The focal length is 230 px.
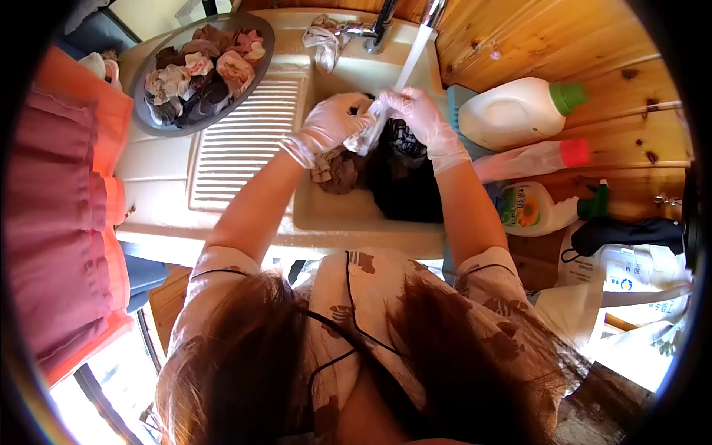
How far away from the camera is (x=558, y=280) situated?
0.947 feet

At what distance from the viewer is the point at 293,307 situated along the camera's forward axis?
0.623 ft

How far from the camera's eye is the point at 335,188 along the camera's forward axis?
61.2 cm

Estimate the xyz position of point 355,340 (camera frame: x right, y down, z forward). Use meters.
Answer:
(0.004, 0.105, 0.175)

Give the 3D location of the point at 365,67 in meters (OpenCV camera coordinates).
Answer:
(0.036, -0.382, 0.488)

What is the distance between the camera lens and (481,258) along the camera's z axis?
0.280 metres

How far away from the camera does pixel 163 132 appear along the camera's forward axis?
30.7 cm

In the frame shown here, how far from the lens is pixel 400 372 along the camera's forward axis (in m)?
0.141

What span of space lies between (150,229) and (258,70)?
0.408 meters

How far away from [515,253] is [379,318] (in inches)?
17.56

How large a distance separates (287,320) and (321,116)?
27.7 cm

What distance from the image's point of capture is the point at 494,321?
7.18 inches

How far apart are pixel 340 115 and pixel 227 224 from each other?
22.7 centimetres

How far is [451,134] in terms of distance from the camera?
0.294m

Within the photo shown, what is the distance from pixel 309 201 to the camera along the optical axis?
619 millimetres

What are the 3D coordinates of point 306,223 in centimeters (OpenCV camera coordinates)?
(-12.3, 1.4, 61.7)
